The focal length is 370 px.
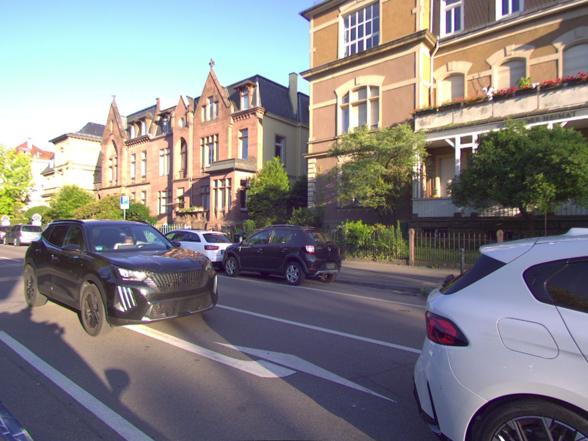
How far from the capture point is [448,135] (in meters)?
17.0

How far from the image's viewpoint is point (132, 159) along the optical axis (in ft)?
131

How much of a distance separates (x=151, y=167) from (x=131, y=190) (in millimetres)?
4644

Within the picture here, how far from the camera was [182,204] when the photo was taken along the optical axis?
110ft

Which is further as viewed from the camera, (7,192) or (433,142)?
(7,192)

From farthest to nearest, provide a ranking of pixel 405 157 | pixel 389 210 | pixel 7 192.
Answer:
1. pixel 7 192
2. pixel 389 210
3. pixel 405 157

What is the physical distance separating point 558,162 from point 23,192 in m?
77.7

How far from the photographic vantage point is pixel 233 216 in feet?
85.0

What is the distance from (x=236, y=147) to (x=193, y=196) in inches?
245

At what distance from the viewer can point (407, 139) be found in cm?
1569

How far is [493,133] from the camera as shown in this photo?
1346 centimetres

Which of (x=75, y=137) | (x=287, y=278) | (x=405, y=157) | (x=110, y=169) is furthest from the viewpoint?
(x=75, y=137)

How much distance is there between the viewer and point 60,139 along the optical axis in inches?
1975

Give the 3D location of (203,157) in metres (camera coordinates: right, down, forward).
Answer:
(-7.90, -5.35, 31.56)

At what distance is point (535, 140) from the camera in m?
11.8

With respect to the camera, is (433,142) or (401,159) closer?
(401,159)

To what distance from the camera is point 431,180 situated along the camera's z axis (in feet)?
63.4

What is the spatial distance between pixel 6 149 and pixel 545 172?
236 ft

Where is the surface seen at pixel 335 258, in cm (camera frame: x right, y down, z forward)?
(113, 102, 1018)

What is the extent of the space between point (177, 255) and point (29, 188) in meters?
67.7

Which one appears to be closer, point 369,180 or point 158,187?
point 369,180

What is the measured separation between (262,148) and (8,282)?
20792 millimetres

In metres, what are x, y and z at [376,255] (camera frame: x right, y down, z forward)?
(3.28, 1.37, 14.71)
